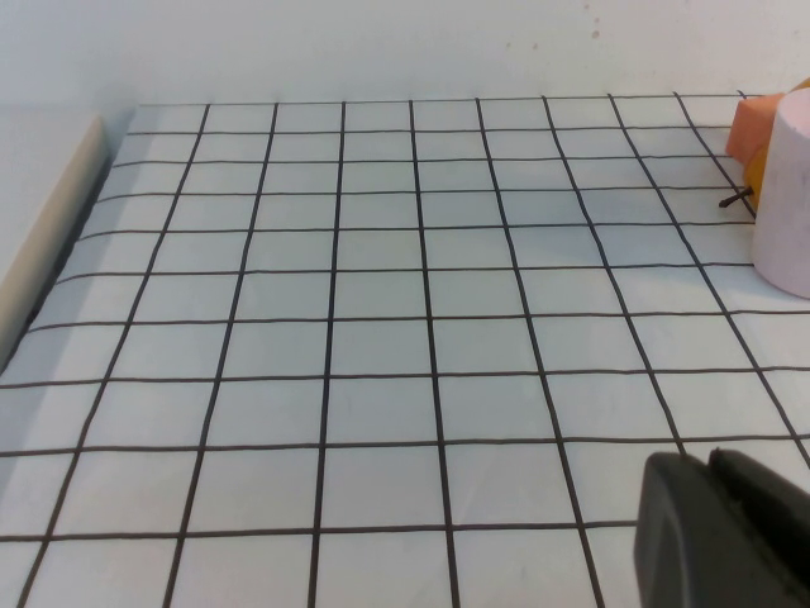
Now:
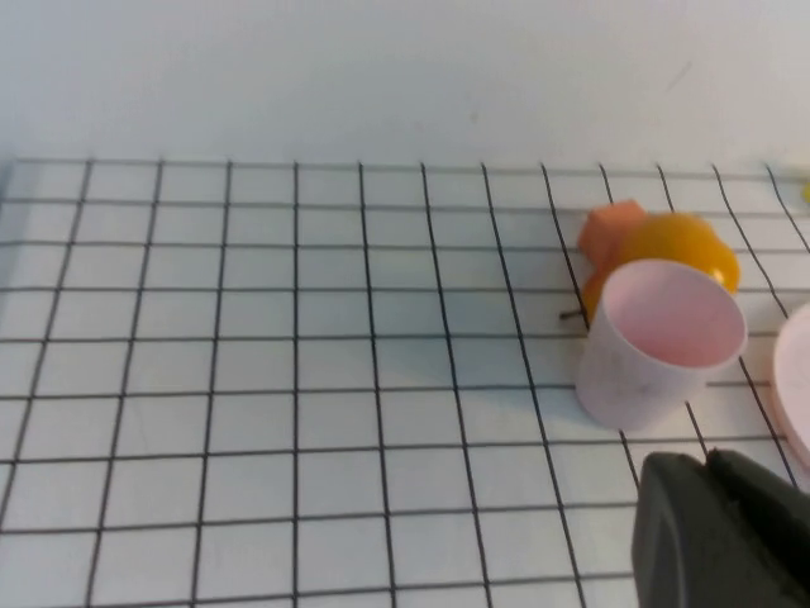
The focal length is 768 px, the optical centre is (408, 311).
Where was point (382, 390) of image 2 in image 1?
[522, 269]
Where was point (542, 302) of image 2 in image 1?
[695, 195]
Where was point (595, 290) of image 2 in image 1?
[759, 170]
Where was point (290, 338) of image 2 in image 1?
[415, 229]
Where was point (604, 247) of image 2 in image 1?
[761, 137]
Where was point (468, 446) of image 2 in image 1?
[631, 315]
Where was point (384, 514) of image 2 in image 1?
[538, 373]
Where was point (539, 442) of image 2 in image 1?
[718, 312]
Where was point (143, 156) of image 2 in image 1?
[259, 98]
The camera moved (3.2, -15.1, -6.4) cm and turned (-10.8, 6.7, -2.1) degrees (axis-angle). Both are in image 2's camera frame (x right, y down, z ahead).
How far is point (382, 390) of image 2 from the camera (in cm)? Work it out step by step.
In image 1: (522, 269)
Lens distortion: small
Without the rotation = (522, 269) rotated by (10.8, -6.7, 2.1) degrees = (437, 124)
Disparity in y = 124 − 390 = -266 px
Pixels from centre = 124 − 311 = -187 px
Depth = (focal length × move down − pixels from centre × move ahead) ÷ disparity = (768 × (-15.1) − (-187) × (-6.4)) ÷ (-266) = (-11596.8 − 1196.8) ÷ (-266) = -12793.6 ÷ (-266) = 48.1 cm
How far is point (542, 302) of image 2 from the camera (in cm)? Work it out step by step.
In image 1: (695, 195)
Lens distortion: small
Without the rotation = (695, 195) rotated by (10.8, -6.7, 2.1) degrees = (614, 57)
Disparity in y = 57 − 302 = -245 px
Pixels from centre = 57 − 311 = -254 px
Depth = (focal length × move down − pixels from centre × move ahead) ÷ disparity = (768 × (-15.1) − (-254) × (-6.4)) ÷ (-245) = (-11596.8 − 1625.6) ÷ (-245) = -13222.4 ÷ (-245) = 54.0 cm
